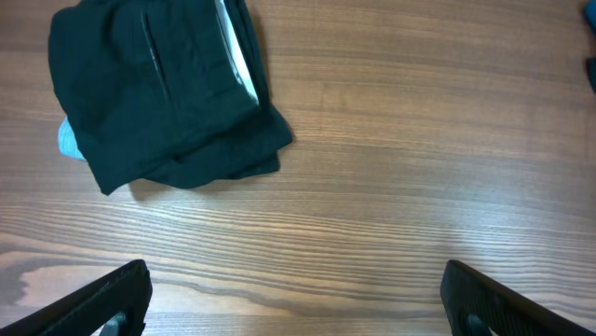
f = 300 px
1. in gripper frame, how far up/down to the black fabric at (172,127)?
2.2 inches down
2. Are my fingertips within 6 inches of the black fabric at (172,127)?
No
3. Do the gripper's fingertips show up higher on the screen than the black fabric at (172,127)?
No
